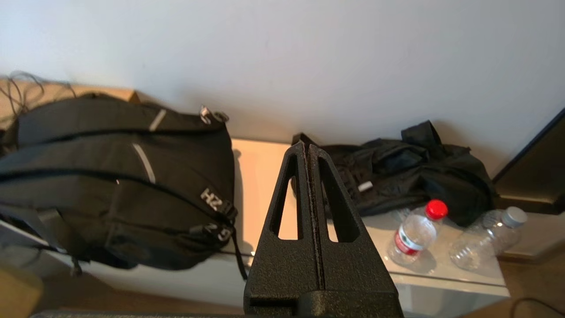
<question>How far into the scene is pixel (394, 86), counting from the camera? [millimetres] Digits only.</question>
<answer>646</answer>
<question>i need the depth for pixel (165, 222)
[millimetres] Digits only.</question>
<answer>483</answer>
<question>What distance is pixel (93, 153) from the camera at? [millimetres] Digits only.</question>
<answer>473</answer>
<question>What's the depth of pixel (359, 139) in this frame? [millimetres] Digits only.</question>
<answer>793</answer>
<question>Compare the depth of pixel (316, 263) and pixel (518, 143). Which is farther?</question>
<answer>pixel (518, 143)</answer>
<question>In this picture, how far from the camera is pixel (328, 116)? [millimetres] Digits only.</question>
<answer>742</answer>
